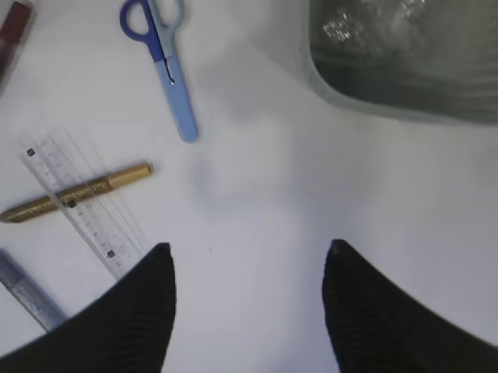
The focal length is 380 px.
Q1. Along the approach axis only, how far from the fingertips to the gold glue pen at (101, 186)?
A1. 18.0cm

Q2. Does the end effector need a leftward or rightward shift to align with the blue scissors at (159, 36)?
A2. left

Q3. The gripper needs to line up with the gold glue pen at (101, 186); what side-to-side move does that take?
A3. left by 11.4cm

Q4. Test item: indicate whether the ruler at (50, 157) is located left or right of the gripper.
A4. left

